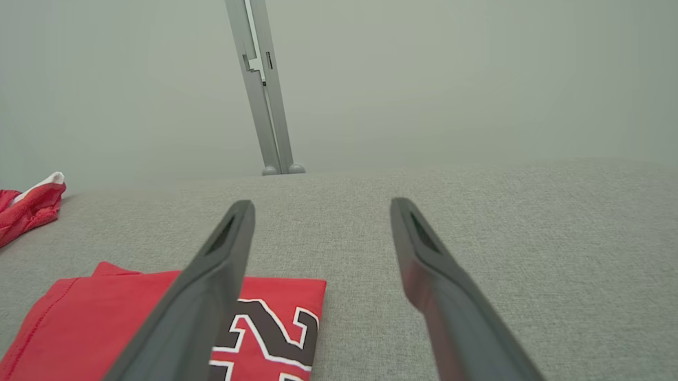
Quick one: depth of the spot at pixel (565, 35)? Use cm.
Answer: 65.8 cm.
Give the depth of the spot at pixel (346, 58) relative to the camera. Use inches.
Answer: The spot at pixel (346, 58) sits about 27.3 in away.
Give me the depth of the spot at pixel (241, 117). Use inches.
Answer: Around 30.2 in.
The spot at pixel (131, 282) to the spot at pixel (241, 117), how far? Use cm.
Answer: Approximately 57.3 cm.
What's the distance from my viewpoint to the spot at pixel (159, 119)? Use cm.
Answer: The camera is 77.4 cm from the spot at pixel (159, 119).
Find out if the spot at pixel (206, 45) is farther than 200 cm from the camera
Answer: nope
